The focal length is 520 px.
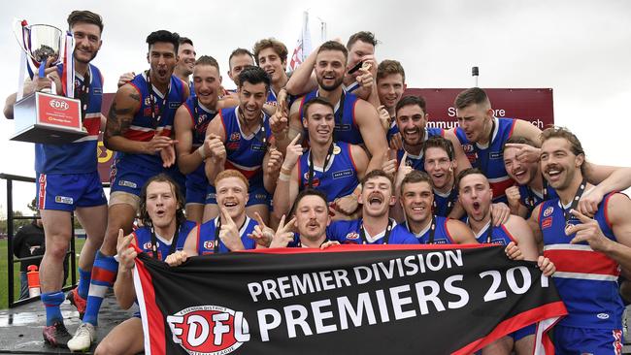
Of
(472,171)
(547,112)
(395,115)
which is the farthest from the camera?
(547,112)

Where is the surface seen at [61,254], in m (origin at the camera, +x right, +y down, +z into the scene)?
(-2.14, 0.65, 4.38)

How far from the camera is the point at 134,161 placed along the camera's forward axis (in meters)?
4.95

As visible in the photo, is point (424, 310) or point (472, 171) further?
point (472, 171)

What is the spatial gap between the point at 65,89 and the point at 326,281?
2.63m

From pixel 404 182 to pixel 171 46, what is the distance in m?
2.52

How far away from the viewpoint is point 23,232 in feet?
31.1

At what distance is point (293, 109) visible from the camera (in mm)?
4891

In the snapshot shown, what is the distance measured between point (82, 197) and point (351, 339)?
2.78 meters

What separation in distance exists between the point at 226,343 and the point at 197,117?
2.43 metres

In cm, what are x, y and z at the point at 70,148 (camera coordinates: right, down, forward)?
(-216, -25, 459)

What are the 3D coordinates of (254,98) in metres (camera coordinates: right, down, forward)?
(-0.54, -0.70, 4.60)

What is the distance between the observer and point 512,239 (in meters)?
3.73

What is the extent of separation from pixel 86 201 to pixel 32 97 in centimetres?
118

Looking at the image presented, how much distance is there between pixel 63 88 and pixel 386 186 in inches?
107

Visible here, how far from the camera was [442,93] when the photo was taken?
1050cm

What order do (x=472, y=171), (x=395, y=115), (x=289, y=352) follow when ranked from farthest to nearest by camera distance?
1. (x=395, y=115)
2. (x=472, y=171)
3. (x=289, y=352)

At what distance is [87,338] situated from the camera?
4.03 meters

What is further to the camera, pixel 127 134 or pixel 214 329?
pixel 127 134

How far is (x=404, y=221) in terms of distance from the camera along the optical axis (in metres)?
4.24

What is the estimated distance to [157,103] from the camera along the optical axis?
4.98m

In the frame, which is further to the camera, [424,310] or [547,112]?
[547,112]

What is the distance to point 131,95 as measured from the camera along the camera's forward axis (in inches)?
190
